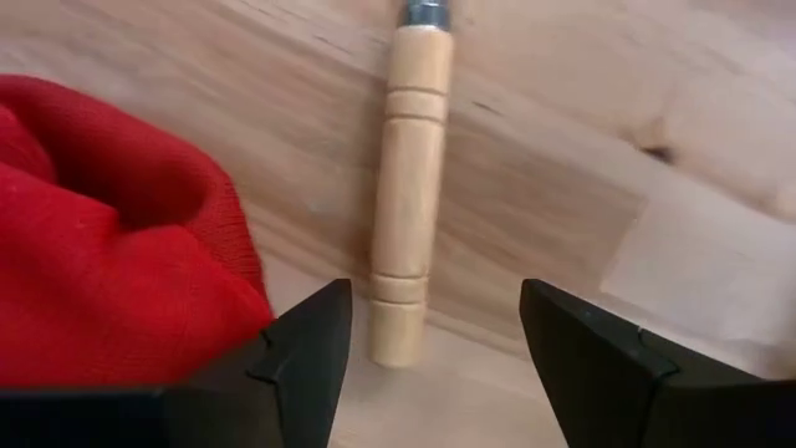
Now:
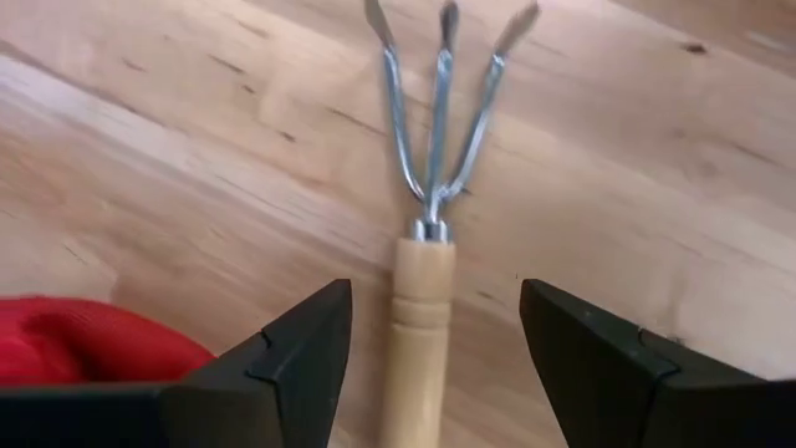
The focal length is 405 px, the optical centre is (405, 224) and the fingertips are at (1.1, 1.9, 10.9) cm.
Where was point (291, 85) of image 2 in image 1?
out of view
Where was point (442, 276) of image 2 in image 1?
[438, 64]
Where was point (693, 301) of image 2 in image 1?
[683, 114]
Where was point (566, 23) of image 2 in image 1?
out of view
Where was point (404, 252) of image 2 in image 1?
[399, 43]
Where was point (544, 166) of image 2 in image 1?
out of view
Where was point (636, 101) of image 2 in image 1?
out of view
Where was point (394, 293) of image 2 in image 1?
[388, 89]
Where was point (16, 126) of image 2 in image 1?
out of view
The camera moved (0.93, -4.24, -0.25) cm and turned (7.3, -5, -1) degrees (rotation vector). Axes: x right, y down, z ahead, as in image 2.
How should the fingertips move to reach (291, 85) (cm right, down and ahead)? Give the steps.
In image 1: out of view, so can't triangulate
Depth by eye ≈ 12.8 cm
Right of the camera = (x - centre x) · depth / focal length = (291 - 405) · 12.8 / 405 = -3.6 cm
Down from the camera = (y - centre y) · depth / focal length = (85 - 224) · 12.8 / 405 = -4.4 cm
From the fingertips = (right, down, depth) - fingertips = (-3.6, -4.4, 12.8) - (1.1, 1.9, 10.9) = (-4.7, -6.3, 1.9) cm
Between the fingers? no
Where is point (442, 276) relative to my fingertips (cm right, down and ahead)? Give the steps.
In image 1: (438, 64)
Lens distortion: small
With the camera's turn undone = (438, 64) rotated by (-7.3, 5, 1) degrees = (474, 121)
Shift in y = 121 - 276 = -155 px
Pixels from centre = 121 - 224 = -103 px
Depth = (focal length · move down - pixels from centre · move ahead) / shift = (405 · (-4.24) - (-103) · (-0.25)) / (-155) = (-1717.2 - 25.75) / (-155) = -1742.95 / (-155) = 11.2 cm
Right of the camera = (x - centre x) · depth / focal length = (442 - 405) · 11.2 / 405 = 1.0 cm
Down from the camera = (y - centre y) · depth / focal length = (276 - 224) · 11.2 / 405 = 1.4 cm
From the fingertips = (right, down, depth) - fingertips = (1.0, 1.4, 11.2) - (1.1, 1.9, 10.9) = (-0.1, -0.5, 0.3) cm
Between the fingers? maybe
